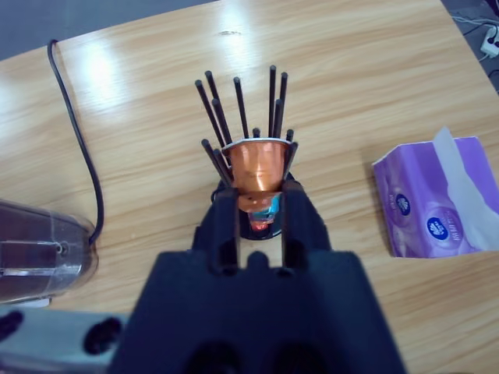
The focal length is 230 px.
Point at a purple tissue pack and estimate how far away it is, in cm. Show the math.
Pixel: (437, 199)
Endpoints: (428, 142), (452, 256)
Size in pixels = √((452 − 428)² + (256 − 142)²) = 116 px
Physical size ≈ 11.8 cm
Distance from the camera = focal length × physical size ÷ size in pixels = 230 × 11.8 ÷ 116 = 23.4 cm
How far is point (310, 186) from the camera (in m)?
0.309
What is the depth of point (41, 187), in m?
0.317
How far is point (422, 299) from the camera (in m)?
0.273
